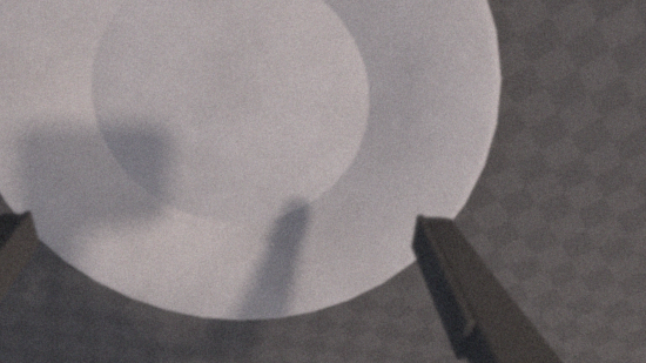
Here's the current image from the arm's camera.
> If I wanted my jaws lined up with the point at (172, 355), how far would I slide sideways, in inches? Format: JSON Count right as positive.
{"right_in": -1.6}
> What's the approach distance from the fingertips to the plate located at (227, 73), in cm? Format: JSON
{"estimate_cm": 7.8}
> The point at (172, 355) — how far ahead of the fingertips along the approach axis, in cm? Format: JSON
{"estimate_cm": 8.2}
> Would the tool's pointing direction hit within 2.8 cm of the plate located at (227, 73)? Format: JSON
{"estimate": true}
